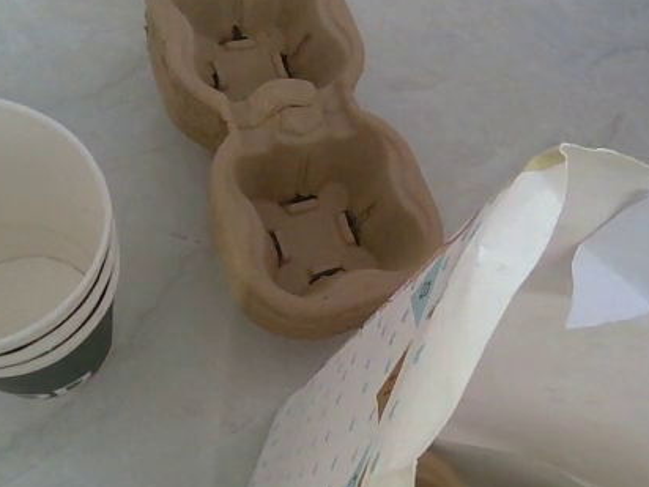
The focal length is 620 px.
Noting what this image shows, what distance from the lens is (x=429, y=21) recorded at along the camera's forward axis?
478 millimetres

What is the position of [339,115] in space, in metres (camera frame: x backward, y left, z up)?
(-0.327, -0.008, 0.065)

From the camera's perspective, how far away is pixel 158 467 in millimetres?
306

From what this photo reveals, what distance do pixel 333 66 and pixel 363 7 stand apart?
0.482 ft

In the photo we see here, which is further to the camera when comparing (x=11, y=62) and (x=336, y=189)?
(x=11, y=62)

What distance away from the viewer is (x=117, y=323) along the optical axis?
33.2 cm

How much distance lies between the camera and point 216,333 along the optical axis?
0.342m

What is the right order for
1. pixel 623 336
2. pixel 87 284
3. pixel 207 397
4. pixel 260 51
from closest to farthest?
pixel 623 336 < pixel 87 284 < pixel 207 397 < pixel 260 51

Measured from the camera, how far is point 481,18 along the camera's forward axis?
1.615ft

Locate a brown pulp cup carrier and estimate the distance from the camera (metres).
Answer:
[279,136], 0.310 metres

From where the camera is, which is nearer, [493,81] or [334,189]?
[334,189]

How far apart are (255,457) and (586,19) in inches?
17.37

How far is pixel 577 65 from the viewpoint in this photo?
49.5cm

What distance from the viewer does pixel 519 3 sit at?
50.9 cm

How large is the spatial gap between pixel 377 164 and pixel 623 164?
230mm

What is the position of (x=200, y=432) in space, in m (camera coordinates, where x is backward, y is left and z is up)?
(-0.318, 0.064, -0.099)

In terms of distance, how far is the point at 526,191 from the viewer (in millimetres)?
92

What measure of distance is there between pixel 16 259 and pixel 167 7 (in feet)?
0.474
